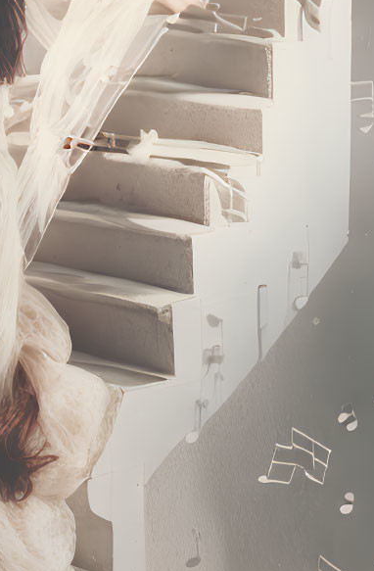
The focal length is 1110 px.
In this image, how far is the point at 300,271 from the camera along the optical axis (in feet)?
7.36

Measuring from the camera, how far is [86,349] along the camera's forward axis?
80.9 inches

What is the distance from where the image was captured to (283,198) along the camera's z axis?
218 centimetres

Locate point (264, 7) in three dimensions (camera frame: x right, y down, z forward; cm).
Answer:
(15, -53, 207)

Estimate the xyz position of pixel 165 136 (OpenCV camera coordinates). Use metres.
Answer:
(-0.04, -0.28, 2.05)

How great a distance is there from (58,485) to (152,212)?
512 millimetres

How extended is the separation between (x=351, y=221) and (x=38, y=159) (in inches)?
28.8

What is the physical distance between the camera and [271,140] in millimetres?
2128

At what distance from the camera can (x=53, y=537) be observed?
1.98 m

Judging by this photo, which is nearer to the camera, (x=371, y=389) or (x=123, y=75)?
(x=123, y=75)

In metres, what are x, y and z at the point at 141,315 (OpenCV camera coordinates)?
(-0.08, 0.05, 2.02)

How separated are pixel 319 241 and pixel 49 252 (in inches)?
22.6

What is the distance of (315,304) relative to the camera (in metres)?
2.30

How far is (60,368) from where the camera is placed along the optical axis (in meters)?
1.98

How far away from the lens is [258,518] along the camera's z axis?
7.64ft

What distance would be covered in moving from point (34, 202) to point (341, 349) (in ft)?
2.58

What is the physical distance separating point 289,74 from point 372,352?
638 mm

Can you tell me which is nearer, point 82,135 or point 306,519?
point 82,135

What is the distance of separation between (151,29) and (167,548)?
0.98 meters

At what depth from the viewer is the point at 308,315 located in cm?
230

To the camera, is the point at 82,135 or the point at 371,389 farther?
the point at 371,389
